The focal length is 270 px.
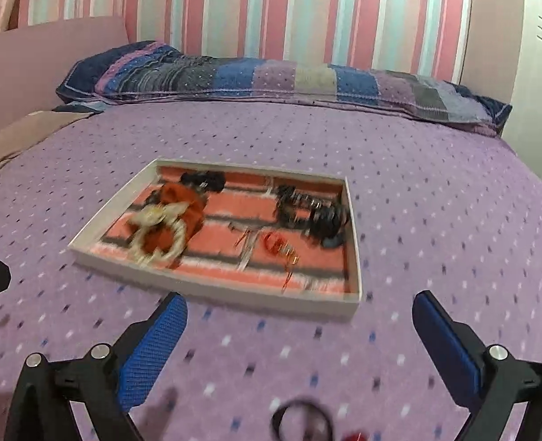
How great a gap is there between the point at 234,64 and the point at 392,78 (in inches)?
26.74

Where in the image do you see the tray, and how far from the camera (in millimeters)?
(216,290), 245 millimeters

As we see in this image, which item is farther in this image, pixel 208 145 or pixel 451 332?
pixel 208 145

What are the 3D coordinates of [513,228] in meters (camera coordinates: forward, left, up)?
(0.357, -0.441, -0.017)

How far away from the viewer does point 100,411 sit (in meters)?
0.044

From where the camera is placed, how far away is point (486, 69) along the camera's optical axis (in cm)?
93.0

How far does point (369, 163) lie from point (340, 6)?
1.297 metres

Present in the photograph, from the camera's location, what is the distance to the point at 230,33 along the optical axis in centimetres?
139.3

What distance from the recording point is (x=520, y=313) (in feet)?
0.711

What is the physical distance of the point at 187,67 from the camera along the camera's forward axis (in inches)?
41.74

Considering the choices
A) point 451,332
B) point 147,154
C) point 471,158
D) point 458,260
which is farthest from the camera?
point 471,158

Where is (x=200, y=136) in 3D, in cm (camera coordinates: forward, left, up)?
(63.1, 17.3, 20.1)

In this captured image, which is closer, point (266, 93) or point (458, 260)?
point (458, 260)

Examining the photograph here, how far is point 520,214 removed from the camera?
1.295 feet

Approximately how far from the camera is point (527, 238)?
13.09 inches

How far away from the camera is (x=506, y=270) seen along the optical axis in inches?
11.00

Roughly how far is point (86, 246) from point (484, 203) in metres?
0.676

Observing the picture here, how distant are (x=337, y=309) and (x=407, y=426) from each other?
0.414ft
